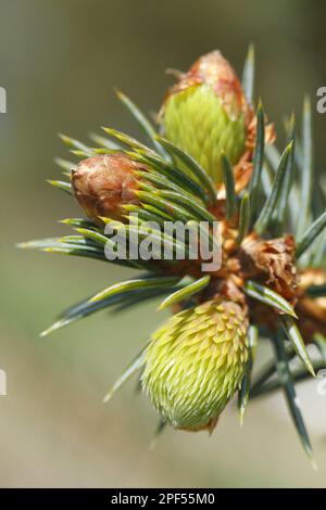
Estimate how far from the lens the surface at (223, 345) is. 119 millimetres or so.
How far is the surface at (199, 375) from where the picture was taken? 117 millimetres from the camera.
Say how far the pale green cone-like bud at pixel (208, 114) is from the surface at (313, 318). They're about 39 millimetres apart.
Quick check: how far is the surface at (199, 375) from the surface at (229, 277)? It's about 22 millimetres.
